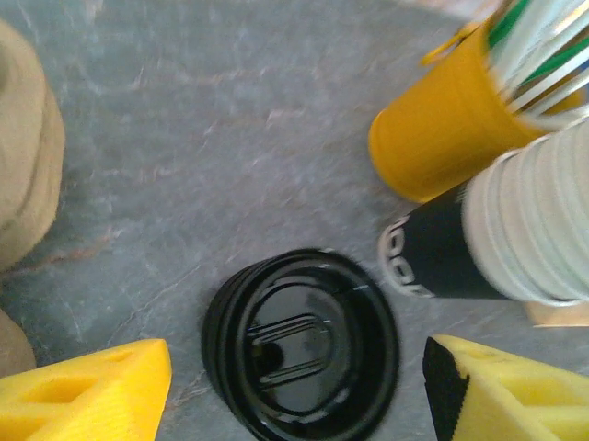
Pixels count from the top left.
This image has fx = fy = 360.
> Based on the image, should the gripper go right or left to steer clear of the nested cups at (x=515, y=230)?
left
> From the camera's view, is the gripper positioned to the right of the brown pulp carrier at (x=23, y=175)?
yes
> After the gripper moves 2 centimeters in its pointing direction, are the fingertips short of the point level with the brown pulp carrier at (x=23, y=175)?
yes
